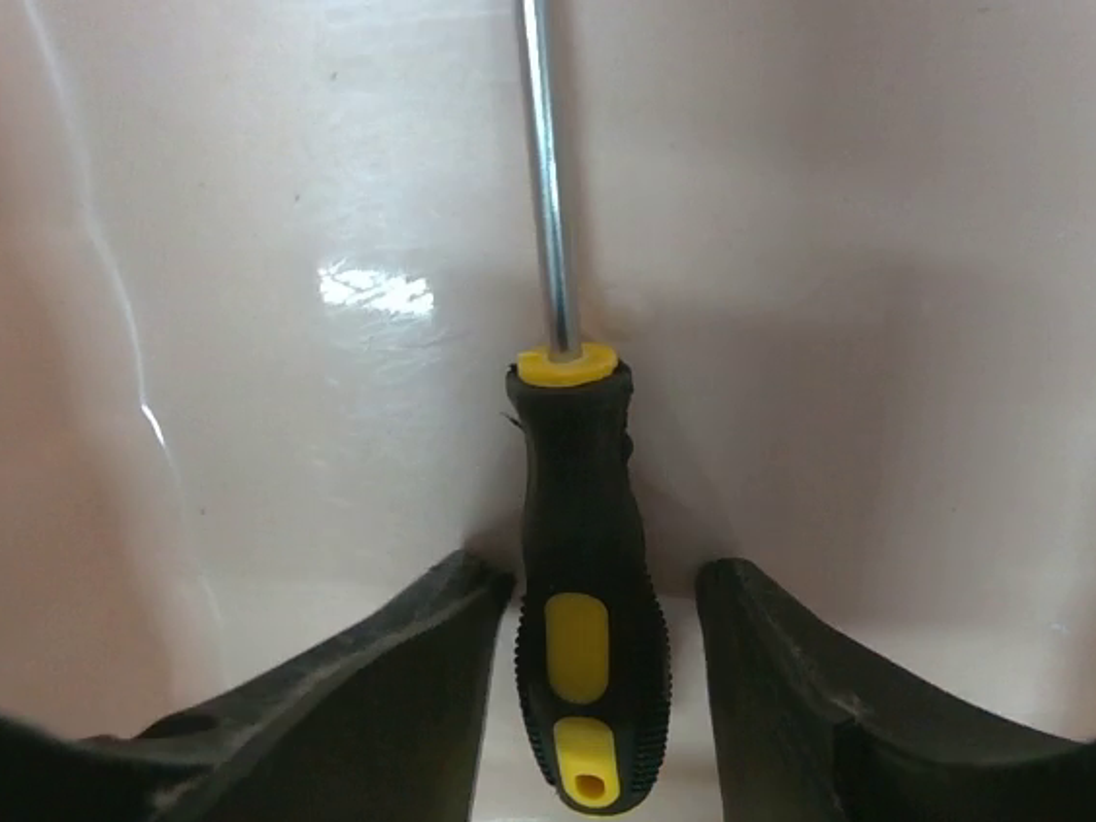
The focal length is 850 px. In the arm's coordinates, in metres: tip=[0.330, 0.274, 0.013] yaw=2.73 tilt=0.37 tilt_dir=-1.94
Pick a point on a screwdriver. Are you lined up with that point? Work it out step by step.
Screwdriver: pixel (583, 564)
Spot straight below the gripper: (596, 568)
Offset right in the image ≈ -0.001 m
Offset up in the image ≈ 0.016 m
Image right, in the arm's axes = (cos(yaw), sin(yaw)) = (cos(2.73), sin(2.73)) = (-0.916, 0.400)
Image up, in the arm's axes = (-sin(yaw), cos(yaw)) = (-0.400, -0.916)
Move = offset right × image right + offset up × image up = -0.001 × (-0.916, 0.400) + 0.016 × (-0.400, -0.916) = (-0.005, -0.015) m
New position = tip + move = (0.330, 0.274) + (-0.005, -0.015) = (0.325, 0.259) m
Length of the move = √((-0.005)² + (-0.015)²) = 0.016 m
Lined up (within 0.02 m)? 0.016 < 0.02, so yes
